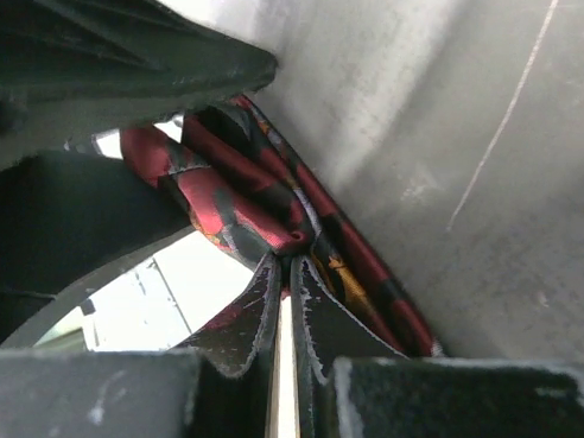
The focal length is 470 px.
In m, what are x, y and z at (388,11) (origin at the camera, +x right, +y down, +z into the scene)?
(0.022, -0.046, 0.101)

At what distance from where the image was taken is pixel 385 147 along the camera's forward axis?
0.12 m

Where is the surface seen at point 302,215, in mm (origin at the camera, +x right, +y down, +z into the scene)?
(3, -1, 140)

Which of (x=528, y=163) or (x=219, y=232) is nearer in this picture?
(x=528, y=163)

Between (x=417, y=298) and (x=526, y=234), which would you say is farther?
(x=417, y=298)

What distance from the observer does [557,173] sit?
8.2cm

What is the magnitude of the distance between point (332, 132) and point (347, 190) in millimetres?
17

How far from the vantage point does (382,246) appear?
12.9 centimetres

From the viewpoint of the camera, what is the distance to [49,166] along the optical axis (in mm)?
164

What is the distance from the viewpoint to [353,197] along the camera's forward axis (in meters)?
0.13

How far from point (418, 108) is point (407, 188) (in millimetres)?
20

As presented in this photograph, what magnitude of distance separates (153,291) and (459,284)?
328mm

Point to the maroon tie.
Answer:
(232,214)

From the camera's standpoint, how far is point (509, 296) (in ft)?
0.33

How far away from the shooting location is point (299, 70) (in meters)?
0.14

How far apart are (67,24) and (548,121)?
0.11 meters

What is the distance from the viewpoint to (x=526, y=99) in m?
0.08

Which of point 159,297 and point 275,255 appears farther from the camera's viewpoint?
point 159,297
